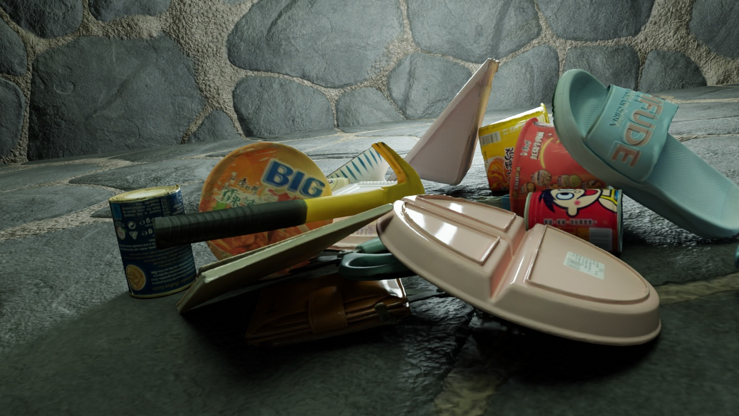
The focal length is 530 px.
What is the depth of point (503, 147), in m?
0.807
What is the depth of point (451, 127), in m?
0.850
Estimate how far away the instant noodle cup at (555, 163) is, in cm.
65.9
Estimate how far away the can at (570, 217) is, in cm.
56.5
